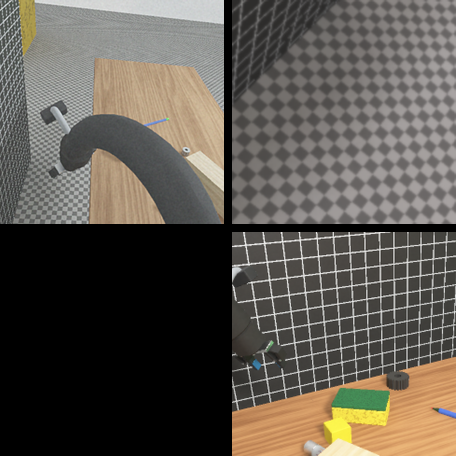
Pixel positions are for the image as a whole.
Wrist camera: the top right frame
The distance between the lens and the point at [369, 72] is 1.137 m.
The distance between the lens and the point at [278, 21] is 0.916 m.
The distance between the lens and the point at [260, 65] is 1.001 m.
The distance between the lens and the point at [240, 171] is 0.962 m.
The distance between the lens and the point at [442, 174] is 1.074 m.
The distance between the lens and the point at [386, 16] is 1.218 m.
